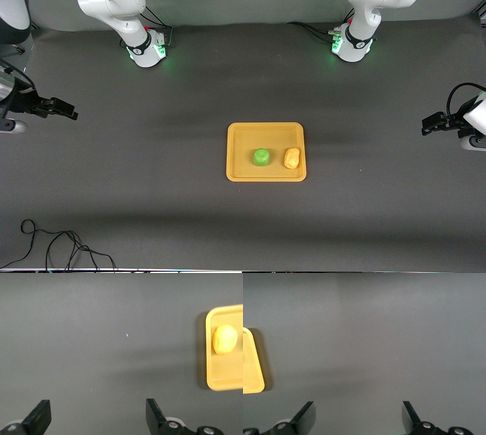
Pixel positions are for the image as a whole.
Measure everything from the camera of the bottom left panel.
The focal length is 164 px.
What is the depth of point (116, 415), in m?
0.585
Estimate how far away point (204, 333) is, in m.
0.525
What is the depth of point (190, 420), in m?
0.580
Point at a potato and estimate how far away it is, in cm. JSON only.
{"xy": [224, 338], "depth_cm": 47.7}
